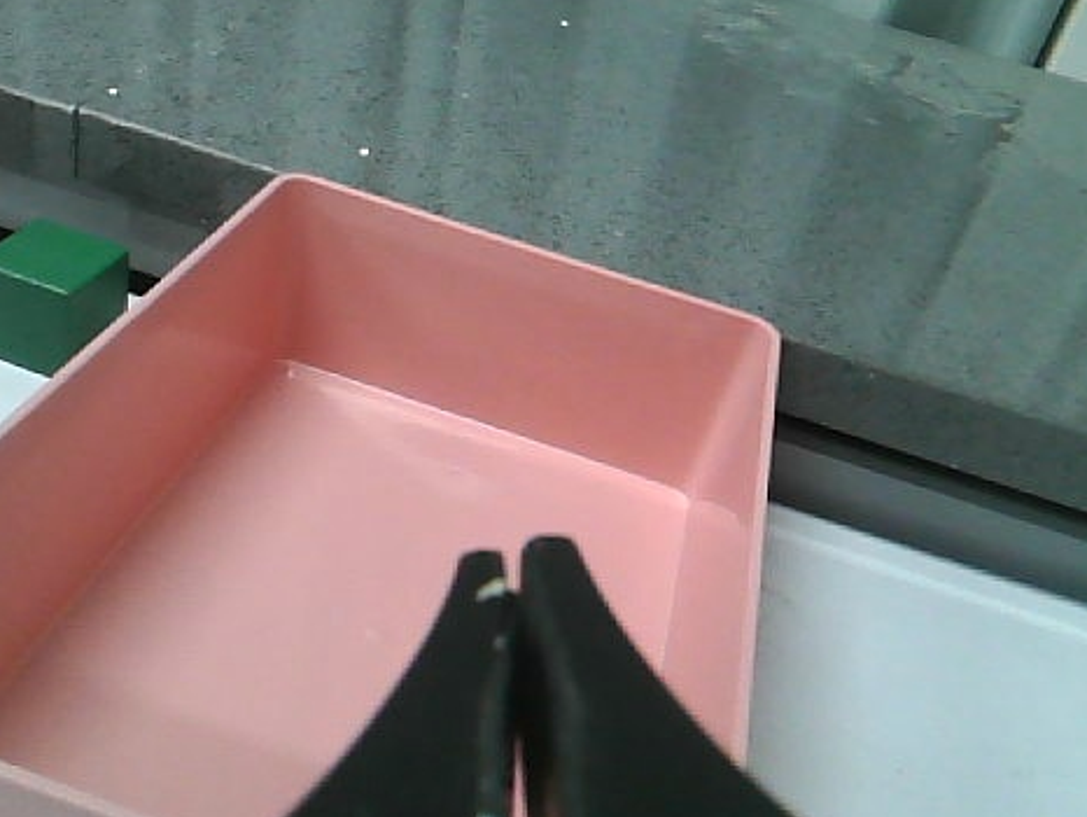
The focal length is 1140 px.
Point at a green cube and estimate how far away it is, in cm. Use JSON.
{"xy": [52, 285], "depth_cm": 50.2}
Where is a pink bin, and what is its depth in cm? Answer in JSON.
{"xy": [87, 671], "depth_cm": 39.5}
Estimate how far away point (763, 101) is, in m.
0.779
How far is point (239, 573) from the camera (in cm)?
44.6
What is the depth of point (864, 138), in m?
0.759
